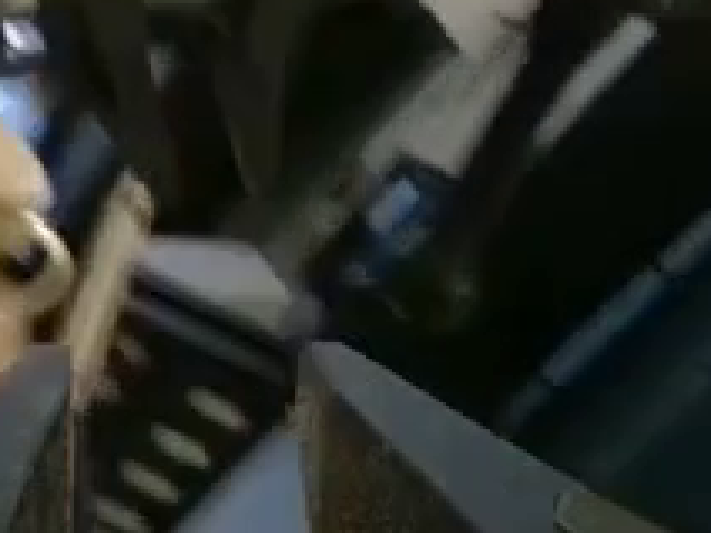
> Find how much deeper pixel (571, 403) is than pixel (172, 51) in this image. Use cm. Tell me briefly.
Just about 295.8 centimetres.
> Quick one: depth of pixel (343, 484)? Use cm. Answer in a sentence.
It's 9.5 centimetres away.
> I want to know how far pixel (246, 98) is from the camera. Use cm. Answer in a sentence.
That's 37.4 centimetres.
